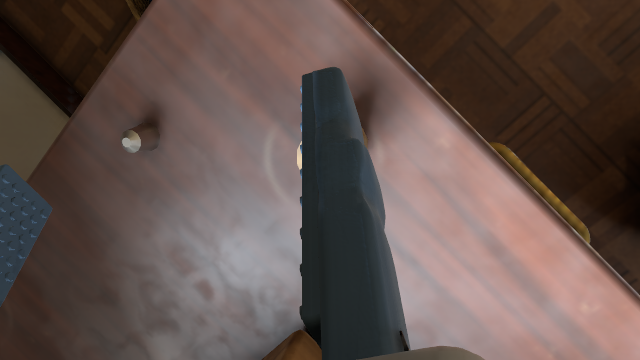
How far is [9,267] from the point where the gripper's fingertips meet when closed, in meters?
0.101

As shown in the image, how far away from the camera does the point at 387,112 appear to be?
0.875 feet

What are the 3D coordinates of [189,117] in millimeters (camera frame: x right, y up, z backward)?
(-82, 39, -294)

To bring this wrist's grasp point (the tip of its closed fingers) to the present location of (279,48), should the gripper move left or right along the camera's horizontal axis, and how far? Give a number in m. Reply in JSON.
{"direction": "left", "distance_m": 0.021}

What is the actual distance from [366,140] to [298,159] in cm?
4.9

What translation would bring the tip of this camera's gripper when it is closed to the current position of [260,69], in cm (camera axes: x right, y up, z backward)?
(-3.3, 4.4, -14.1)

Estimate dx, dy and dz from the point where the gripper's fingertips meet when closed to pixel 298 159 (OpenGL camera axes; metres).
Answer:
(-0.009, -0.011, -0.106)

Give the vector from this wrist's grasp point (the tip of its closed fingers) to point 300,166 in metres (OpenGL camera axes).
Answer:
(-0.008, -0.014, -0.106)

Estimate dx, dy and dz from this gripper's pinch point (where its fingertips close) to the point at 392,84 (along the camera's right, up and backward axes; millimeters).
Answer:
(43, 32, -127)

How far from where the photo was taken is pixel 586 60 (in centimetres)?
85.7

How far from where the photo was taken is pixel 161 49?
0.287 metres

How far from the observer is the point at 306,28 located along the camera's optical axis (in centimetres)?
26.5

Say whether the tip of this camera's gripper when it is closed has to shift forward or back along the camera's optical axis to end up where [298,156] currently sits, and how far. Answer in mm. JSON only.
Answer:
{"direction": "forward", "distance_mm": 105}

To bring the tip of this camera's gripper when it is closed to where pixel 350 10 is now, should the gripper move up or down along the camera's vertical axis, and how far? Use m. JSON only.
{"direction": "up", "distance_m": 0.073}

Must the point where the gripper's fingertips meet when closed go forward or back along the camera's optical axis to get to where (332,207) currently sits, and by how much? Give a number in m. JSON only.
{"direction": "back", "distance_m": 0.048}

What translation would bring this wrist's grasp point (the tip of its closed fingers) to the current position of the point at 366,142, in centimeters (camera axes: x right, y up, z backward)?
(2.9, 0.0, -13.4)

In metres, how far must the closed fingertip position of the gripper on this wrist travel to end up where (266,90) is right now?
0.150

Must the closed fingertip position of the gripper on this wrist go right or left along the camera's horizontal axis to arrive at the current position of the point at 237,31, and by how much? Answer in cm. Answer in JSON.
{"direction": "left", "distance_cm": 4.6}
